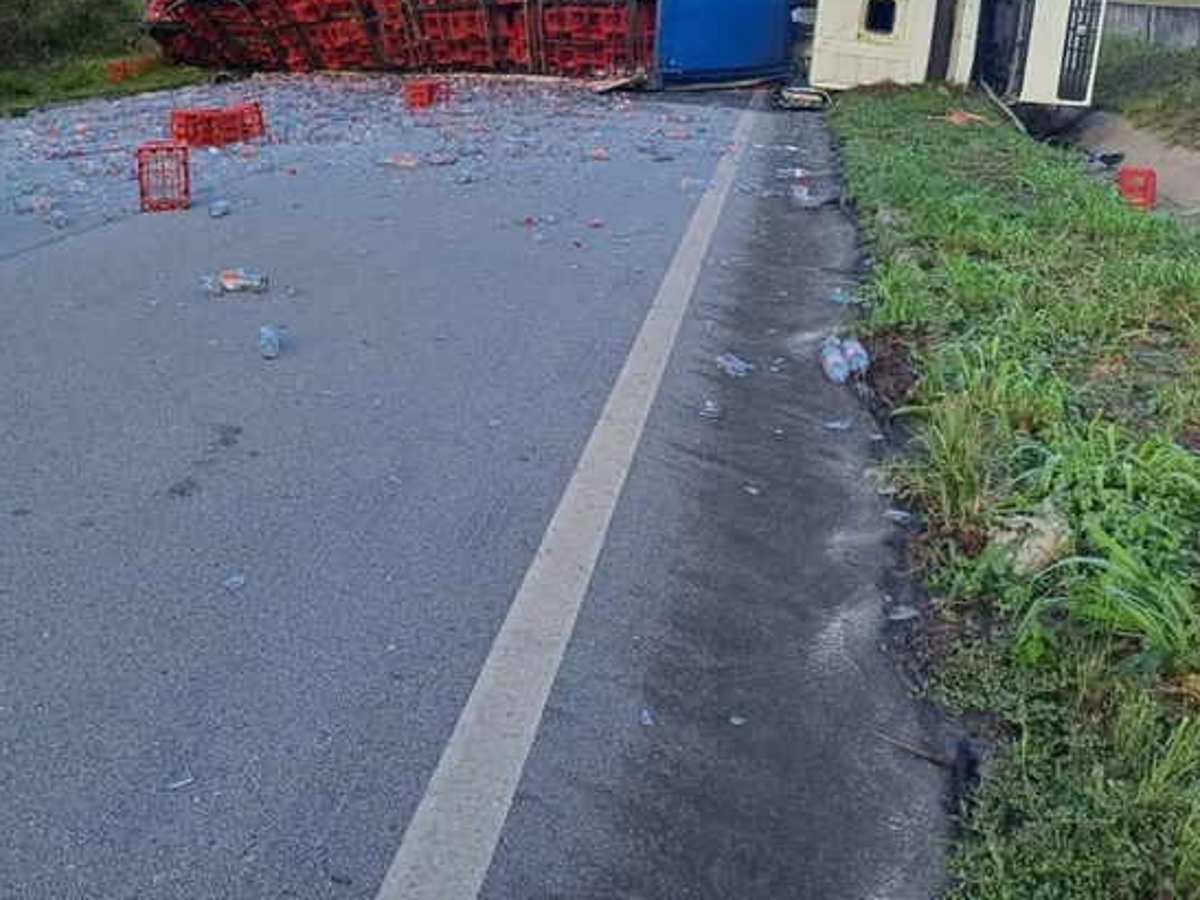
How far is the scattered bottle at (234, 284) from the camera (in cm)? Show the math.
Opposite edges: (201, 284), (269, 282)
Physical size ~ 34.9 cm
Size in the image = sqrt((269 - 201)**2 + (284 - 282)**2) = 68 px
Focal length ~ 1290 px
Distance from the camera = focal length * physical size / size in the image = 1290 * 34.9 / 68 = 662.1 cm
